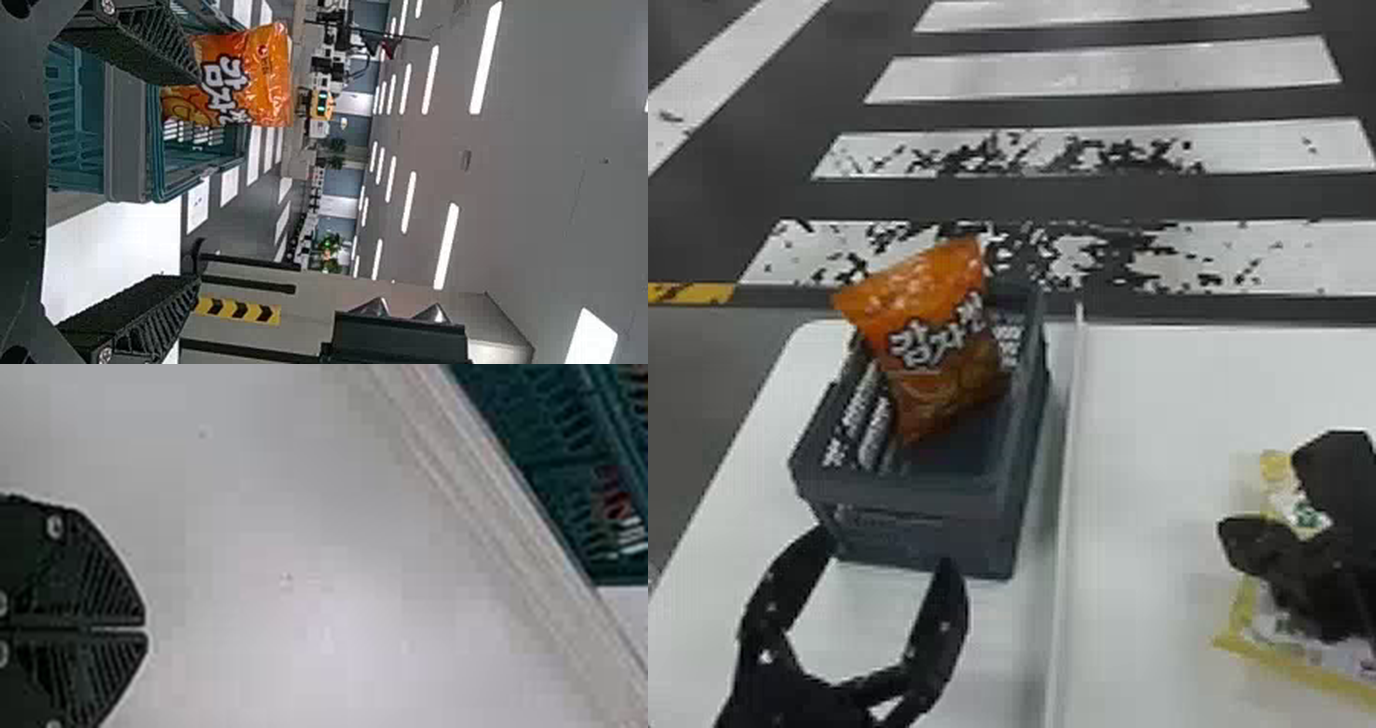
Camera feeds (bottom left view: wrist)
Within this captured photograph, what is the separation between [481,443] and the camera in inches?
12.52

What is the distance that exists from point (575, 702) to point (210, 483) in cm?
27.0

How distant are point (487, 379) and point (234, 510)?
150 millimetres

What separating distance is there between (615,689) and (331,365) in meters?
0.258

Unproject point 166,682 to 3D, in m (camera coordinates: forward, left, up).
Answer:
(0.250, 0.053, -0.047)

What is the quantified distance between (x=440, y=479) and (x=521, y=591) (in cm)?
8.5

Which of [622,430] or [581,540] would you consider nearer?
[622,430]

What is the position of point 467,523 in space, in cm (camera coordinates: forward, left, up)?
(36.2, -7.1, 1.0)

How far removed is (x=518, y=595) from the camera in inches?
15.26

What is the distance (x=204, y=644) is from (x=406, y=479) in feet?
0.419

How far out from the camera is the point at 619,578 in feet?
1.337

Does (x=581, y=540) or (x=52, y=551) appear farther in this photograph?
(x=581, y=540)

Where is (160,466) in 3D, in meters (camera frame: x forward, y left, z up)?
(0.256, 0.055, 0.026)

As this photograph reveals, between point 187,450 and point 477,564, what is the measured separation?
16.8 centimetres

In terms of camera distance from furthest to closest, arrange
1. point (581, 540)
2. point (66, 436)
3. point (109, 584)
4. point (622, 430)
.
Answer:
point (581, 540), point (622, 430), point (66, 436), point (109, 584)

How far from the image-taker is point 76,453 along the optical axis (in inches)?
9.33

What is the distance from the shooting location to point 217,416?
0.895 feet

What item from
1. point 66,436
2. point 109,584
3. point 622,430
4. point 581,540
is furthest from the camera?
point 581,540

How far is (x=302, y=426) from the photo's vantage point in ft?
0.977

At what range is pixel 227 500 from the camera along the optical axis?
0.272 m

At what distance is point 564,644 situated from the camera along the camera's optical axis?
406 millimetres

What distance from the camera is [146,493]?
252 mm

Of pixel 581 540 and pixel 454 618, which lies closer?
pixel 454 618
